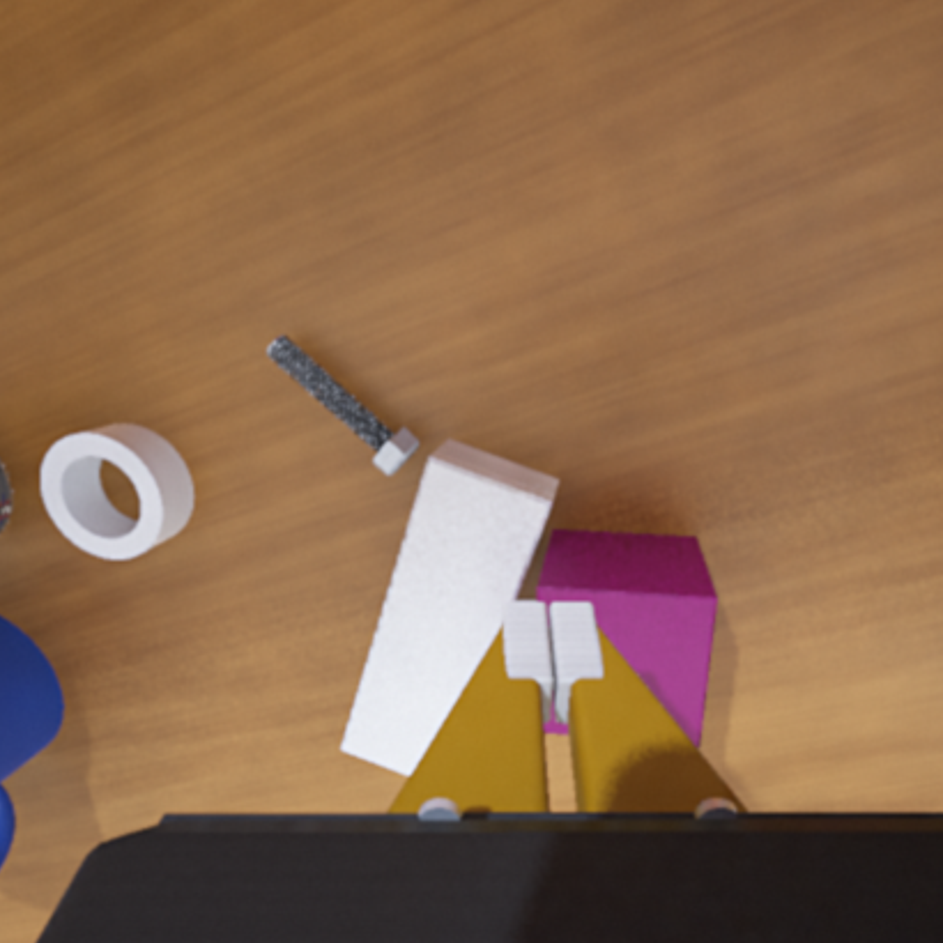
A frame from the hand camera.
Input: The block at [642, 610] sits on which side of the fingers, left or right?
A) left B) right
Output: B
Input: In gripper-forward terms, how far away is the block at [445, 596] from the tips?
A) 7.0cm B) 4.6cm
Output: A
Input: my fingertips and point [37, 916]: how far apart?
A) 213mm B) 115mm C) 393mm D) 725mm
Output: C
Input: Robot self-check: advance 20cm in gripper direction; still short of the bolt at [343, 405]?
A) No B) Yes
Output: A
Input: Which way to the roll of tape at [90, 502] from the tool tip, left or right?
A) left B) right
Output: A
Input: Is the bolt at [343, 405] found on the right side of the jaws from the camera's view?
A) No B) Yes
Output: A
